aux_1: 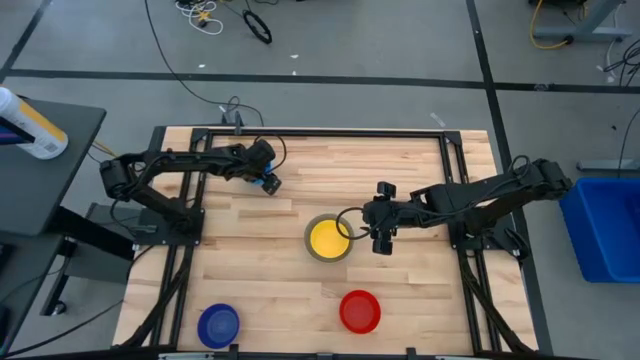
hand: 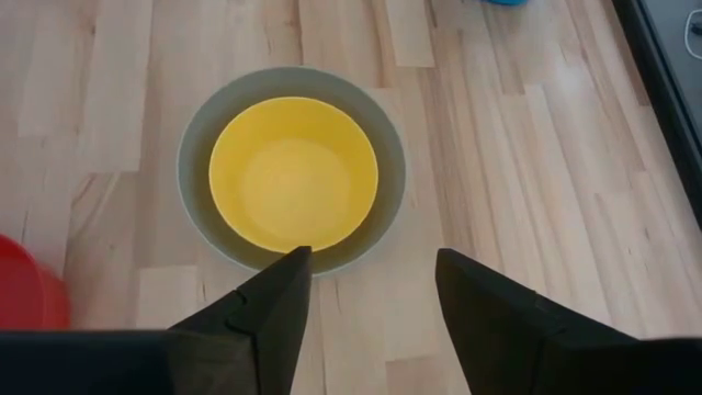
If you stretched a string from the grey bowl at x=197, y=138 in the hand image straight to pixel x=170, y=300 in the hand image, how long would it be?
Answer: 12.4 centimeters.
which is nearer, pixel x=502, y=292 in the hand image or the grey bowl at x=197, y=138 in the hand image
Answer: Pixel x=502, y=292 in the hand image.
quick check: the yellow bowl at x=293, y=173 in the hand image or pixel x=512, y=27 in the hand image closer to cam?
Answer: The yellow bowl at x=293, y=173 in the hand image.
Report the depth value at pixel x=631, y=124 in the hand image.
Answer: 39.8 centimeters.
